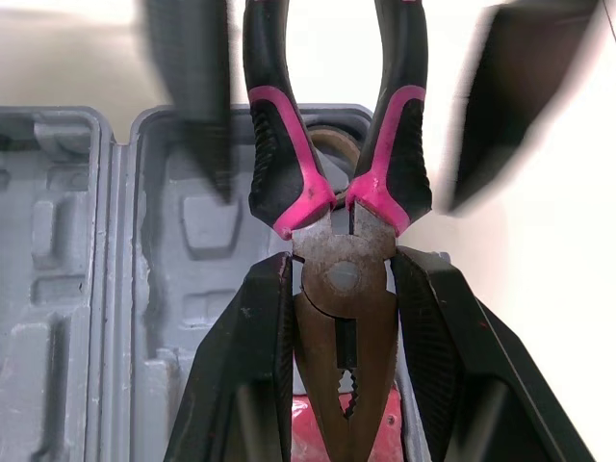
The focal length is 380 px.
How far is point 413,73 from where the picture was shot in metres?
0.102

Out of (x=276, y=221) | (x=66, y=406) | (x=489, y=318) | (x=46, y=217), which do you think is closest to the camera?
(x=489, y=318)

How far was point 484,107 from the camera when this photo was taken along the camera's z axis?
0.086 m

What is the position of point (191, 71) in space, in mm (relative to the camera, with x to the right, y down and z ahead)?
(-22, -30, 71)

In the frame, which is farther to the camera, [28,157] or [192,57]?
[28,157]

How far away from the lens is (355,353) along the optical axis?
85 mm

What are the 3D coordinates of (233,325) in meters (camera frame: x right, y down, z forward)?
(-0.013, 0.016, 0.065)

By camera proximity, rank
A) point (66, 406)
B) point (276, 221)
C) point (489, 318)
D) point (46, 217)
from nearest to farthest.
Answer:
point (489, 318) → point (276, 221) → point (66, 406) → point (46, 217)

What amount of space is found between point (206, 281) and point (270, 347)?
118 millimetres

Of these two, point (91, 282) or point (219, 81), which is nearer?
point (219, 81)

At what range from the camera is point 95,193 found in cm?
16.3

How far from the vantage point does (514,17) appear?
0.078 m

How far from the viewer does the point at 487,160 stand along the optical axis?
8.7 cm

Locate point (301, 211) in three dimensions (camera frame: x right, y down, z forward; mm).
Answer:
(-1, -5, 91)

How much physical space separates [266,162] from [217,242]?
0.289 feet

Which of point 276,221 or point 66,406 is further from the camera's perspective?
point 66,406

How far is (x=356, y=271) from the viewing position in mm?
89

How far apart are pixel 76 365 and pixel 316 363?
117 millimetres

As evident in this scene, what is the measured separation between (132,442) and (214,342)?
0.117 m

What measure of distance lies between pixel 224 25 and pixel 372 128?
46 mm

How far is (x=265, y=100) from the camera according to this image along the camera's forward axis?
0.328ft

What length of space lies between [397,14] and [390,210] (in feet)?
0.187

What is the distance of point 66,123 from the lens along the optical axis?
6.54 inches
